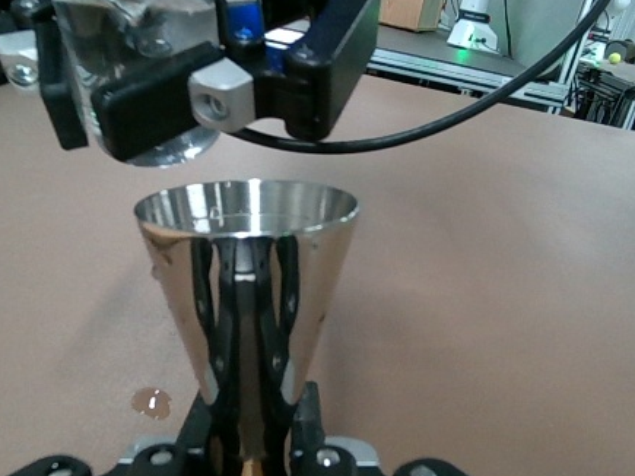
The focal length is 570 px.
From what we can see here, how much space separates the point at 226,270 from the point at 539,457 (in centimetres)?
21.9

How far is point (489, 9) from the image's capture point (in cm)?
228.4

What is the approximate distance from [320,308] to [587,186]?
2.255 ft

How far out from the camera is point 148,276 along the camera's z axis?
0.327 m

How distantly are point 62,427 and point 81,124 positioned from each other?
0.412 feet

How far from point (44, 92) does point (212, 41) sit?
5.0cm

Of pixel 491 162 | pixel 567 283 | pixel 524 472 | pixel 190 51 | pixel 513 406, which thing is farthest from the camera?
pixel 491 162

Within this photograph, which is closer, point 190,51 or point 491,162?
point 190,51

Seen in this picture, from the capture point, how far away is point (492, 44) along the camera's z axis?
90.25 inches

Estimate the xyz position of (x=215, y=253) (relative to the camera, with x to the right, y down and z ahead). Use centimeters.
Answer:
(-1.8, 0.3, 9.8)

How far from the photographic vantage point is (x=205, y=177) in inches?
18.97

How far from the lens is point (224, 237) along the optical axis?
0.317ft

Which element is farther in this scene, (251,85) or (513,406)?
(513,406)

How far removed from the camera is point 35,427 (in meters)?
0.217

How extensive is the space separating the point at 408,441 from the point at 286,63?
0.577ft

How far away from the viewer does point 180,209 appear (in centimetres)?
13.2

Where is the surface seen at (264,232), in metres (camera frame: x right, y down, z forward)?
(-0.009, -0.001, 0.098)

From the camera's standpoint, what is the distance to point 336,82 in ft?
0.525

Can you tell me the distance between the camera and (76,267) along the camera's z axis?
0.319 meters

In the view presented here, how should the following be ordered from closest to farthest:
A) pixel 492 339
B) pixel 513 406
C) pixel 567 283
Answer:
pixel 513 406, pixel 492 339, pixel 567 283

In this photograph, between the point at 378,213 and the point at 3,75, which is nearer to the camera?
the point at 3,75

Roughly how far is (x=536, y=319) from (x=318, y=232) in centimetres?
31.1

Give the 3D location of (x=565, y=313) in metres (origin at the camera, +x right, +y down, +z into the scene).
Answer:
(0.168, 0.050, 0.392)
